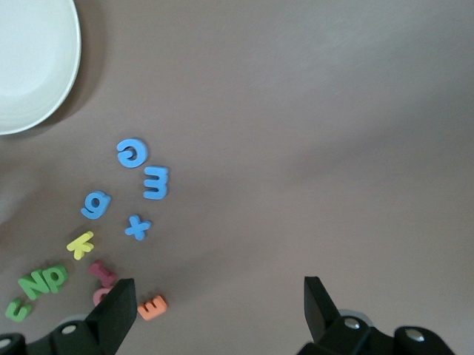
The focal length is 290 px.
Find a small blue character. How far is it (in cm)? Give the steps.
Location: (96, 205)
Endpoints: (88, 218), (102, 191)
Size in the image = √((102 - 88)² + (218 - 191)²) = 30 px
True size ≈ 3.5 cm
Distance = focal length × true size / size in the image = 290 × 3.5 / 30 = 33.8 cm
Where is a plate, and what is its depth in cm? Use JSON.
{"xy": [40, 31], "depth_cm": 29.2}
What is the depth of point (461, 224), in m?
0.319
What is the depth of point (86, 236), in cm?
33.2
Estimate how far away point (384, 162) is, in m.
0.309
